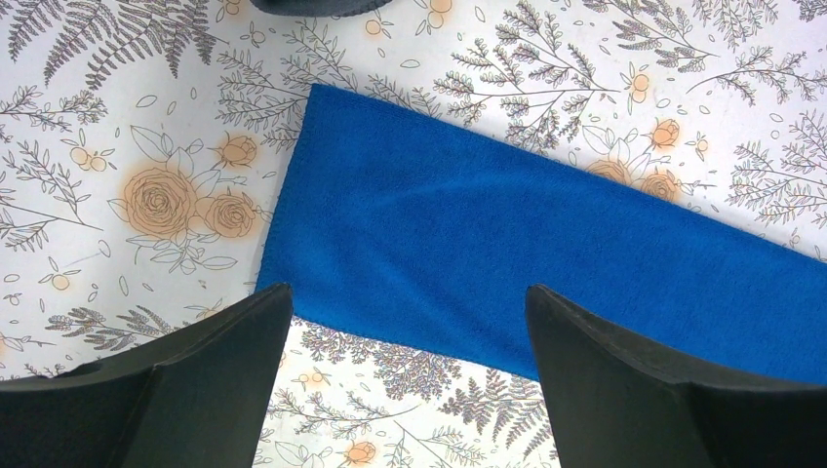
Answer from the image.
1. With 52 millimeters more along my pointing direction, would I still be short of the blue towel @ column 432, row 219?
yes
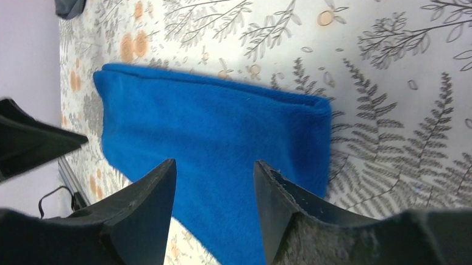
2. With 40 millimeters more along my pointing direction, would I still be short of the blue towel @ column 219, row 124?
yes
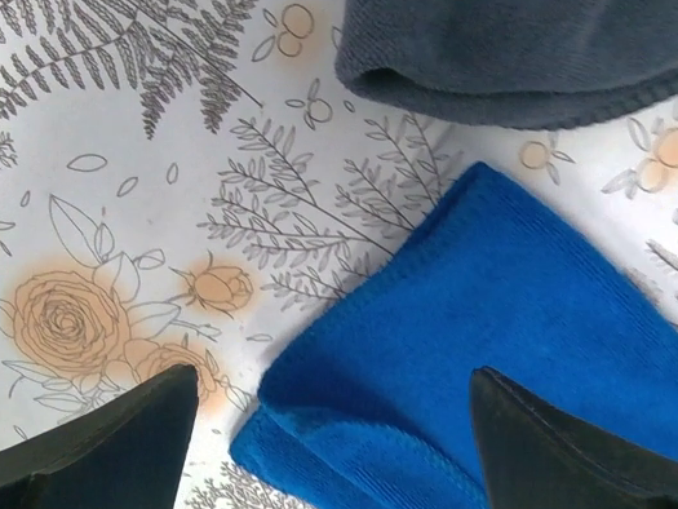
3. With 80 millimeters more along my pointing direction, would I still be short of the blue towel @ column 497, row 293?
no
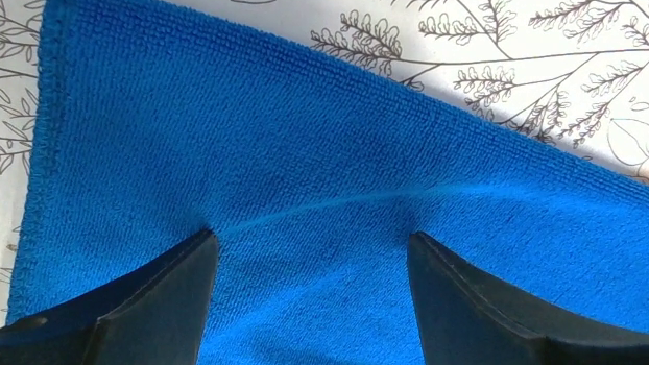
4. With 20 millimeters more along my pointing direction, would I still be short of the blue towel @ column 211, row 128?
no
